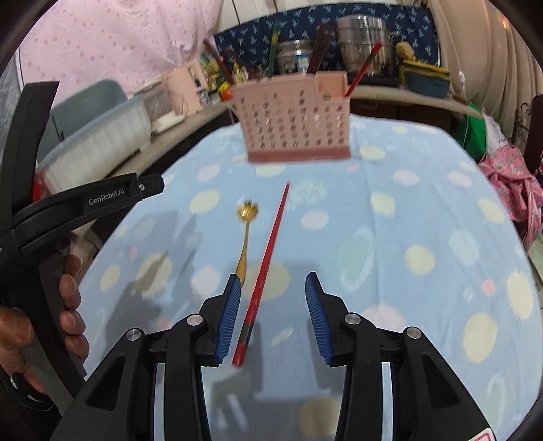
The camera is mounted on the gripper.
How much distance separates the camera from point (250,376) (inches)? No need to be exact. I'd say 5 in.
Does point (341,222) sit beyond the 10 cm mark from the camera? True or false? True
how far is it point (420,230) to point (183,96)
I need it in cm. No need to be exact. Roughly 94 cm.
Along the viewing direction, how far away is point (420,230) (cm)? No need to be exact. About 20 cm.
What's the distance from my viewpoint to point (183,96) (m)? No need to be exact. Estimated at 0.71 m.
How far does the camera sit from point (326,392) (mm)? Somewhere near 116 mm.
